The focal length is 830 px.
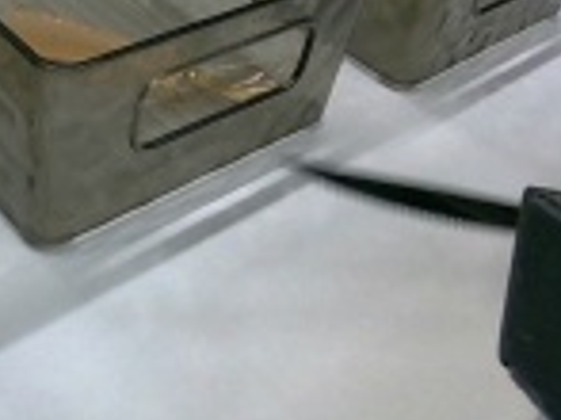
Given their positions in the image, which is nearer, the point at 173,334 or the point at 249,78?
the point at 173,334

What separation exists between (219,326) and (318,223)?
0.067m

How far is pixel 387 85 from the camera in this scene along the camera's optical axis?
0.400m

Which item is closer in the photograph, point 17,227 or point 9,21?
point 17,227

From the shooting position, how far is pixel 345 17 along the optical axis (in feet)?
1.053

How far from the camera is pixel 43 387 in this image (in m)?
0.238

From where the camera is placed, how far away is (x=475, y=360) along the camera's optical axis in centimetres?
28.8

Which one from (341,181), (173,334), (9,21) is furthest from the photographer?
(9,21)

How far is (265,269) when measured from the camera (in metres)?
0.295

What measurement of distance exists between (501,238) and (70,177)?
17.0 centimetres

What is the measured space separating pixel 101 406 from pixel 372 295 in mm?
106

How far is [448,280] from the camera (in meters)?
0.313

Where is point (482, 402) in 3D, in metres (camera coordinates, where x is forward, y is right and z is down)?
(0.275, 0.061, 0.060)

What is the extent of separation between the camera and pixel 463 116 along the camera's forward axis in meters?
0.394

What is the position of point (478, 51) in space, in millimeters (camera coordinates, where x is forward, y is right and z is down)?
(438, 97, -80)

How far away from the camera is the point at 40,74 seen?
0.225 metres

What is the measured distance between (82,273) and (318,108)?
132 mm

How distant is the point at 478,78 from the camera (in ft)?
1.389

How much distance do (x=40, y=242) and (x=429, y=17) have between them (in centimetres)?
20.0

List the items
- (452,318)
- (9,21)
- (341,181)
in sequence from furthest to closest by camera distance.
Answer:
(9,21) → (341,181) → (452,318)

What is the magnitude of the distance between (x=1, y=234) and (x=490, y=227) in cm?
18.6

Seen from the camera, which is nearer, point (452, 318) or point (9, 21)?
point (452, 318)

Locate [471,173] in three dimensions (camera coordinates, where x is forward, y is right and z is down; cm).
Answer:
(36.4, 7.7, -1.6)
